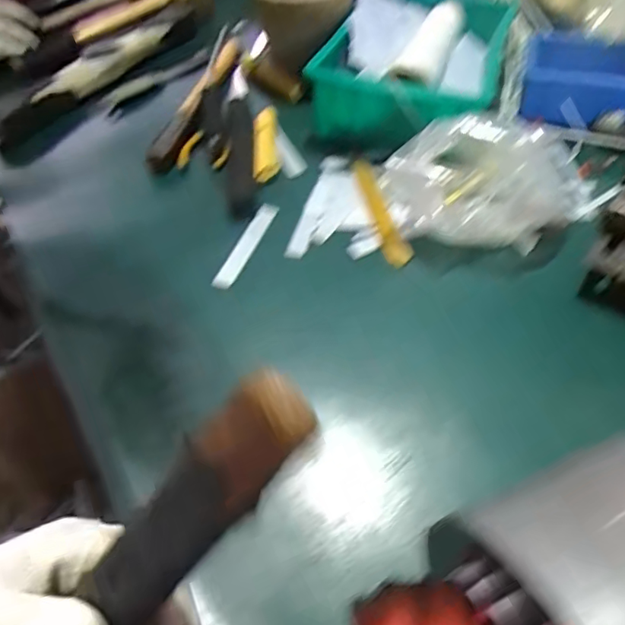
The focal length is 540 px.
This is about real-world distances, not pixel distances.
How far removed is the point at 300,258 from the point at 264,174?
10.6cm

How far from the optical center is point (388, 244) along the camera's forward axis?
467mm

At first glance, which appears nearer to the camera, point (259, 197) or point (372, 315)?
point (372, 315)

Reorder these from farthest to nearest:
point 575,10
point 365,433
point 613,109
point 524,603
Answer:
point 575,10 > point 613,109 > point 365,433 > point 524,603

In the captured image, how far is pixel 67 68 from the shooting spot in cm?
58.0

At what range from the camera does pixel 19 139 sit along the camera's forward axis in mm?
581

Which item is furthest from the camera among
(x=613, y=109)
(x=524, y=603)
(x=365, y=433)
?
(x=613, y=109)

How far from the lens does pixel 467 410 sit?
1.446 feet

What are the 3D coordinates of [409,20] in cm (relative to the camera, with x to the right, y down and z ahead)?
(10.9, -32.7, 61.1)

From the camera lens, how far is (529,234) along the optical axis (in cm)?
46.6

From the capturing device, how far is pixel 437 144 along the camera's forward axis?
432mm

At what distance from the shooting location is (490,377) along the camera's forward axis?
1.443 feet

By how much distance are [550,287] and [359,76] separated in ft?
0.93

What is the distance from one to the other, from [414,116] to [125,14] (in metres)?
0.43

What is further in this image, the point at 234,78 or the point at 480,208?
the point at 234,78

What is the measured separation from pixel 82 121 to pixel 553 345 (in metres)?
0.53

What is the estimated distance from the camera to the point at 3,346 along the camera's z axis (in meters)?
1.28

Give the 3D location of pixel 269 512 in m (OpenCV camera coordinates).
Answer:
(-0.033, 0.154, 0.421)

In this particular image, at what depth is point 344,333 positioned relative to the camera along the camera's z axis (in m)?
0.44

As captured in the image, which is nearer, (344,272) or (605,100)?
(344,272)

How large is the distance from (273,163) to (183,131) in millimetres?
107

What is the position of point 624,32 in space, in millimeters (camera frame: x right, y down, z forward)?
(324, -291, 564)
